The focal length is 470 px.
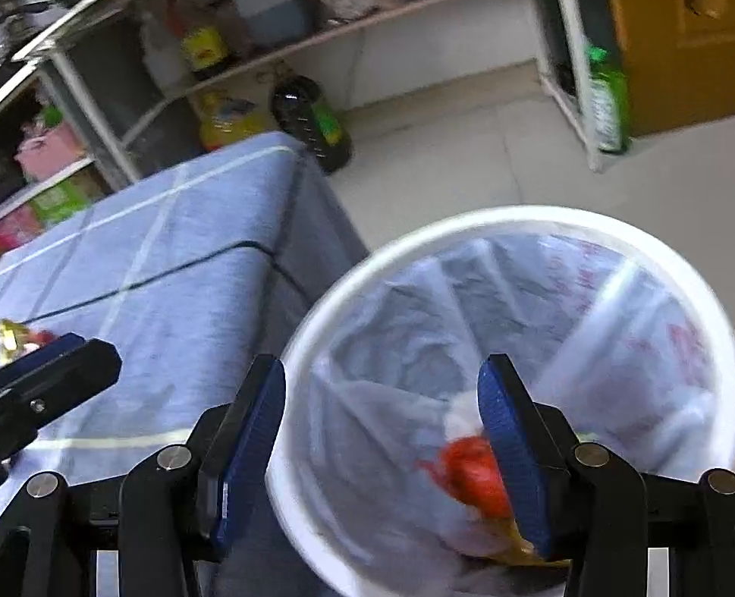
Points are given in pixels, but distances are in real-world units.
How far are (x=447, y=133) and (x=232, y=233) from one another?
972 millimetres

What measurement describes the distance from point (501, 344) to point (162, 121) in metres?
1.140

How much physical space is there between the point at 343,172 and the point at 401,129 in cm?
22.5

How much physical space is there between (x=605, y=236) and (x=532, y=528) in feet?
0.716

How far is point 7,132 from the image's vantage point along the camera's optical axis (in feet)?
3.196

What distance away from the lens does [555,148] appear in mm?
980

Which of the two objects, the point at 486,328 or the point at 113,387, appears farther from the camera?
the point at 486,328

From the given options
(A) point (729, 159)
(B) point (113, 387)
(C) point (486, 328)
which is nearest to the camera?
(B) point (113, 387)

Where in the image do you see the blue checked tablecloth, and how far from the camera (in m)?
(199, 265), 0.348 m

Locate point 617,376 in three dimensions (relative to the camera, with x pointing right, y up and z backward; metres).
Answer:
(0.157, -0.053, -0.265)

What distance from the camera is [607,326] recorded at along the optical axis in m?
0.259

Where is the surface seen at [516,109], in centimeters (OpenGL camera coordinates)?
(40.5, 50.4, -114.5)

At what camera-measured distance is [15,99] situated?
91.1 centimetres

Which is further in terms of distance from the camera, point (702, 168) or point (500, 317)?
point (702, 168)

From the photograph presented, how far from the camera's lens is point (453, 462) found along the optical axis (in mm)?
274

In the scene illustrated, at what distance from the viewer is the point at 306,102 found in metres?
1.116

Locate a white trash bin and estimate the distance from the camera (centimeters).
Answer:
(533, 215), 27.6 centimeters

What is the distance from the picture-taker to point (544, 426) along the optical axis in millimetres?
88

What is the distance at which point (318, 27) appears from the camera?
3.200 feet
